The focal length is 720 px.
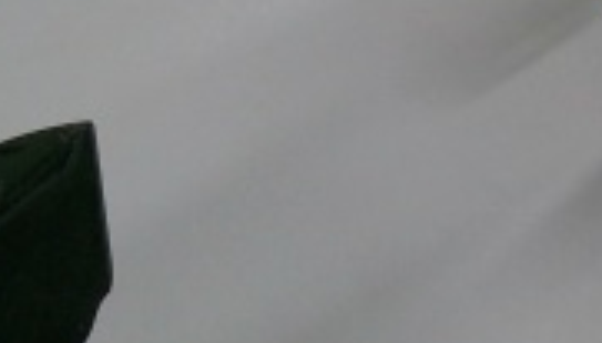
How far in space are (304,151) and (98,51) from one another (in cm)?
8.8

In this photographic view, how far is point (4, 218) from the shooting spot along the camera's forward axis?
7.6 cm

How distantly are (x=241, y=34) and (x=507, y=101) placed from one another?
110mm

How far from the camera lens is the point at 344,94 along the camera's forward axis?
28.1 centimetres

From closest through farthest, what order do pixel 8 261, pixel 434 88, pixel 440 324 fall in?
pixel 8 261 → pixel 440 324 → pixel 434 88

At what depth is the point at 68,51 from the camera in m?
0.284

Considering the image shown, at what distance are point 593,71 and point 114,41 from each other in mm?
194

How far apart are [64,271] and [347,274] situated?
6.62 inches

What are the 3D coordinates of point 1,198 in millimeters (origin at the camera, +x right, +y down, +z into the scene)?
(-30, 3, 77)

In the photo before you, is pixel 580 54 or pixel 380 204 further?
pixel 580 54

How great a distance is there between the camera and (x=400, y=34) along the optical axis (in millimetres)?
295

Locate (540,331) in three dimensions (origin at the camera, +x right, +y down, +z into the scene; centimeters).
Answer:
(8.2, 5.5, 23.9)

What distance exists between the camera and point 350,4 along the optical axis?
11.87 inches

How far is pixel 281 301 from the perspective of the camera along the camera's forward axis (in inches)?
9.51

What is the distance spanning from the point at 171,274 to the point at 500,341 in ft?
0.366

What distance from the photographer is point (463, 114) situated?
279 millimetres

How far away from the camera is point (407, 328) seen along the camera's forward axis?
239mm

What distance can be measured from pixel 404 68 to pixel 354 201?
0.063m

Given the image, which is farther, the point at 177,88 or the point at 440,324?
the point at 177,88

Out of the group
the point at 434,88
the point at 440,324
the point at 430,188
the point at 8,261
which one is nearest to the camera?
the point at 8,261

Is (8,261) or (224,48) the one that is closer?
(8,261)

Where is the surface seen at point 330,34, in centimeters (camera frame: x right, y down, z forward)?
(1.3, -5.6, 29.4)

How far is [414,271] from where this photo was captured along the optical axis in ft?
0.814
